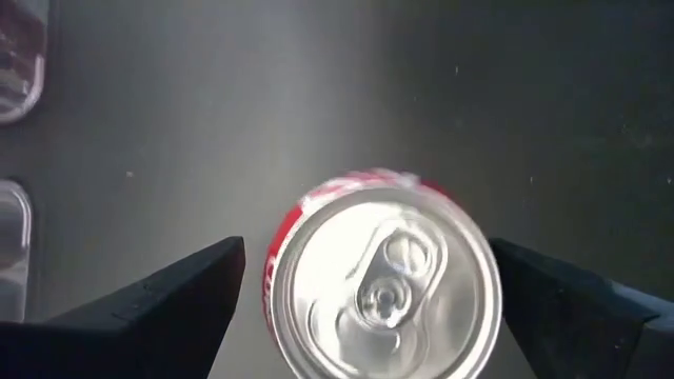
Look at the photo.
What's the distance to the can from the camera position? Answer: ~8 centimetres
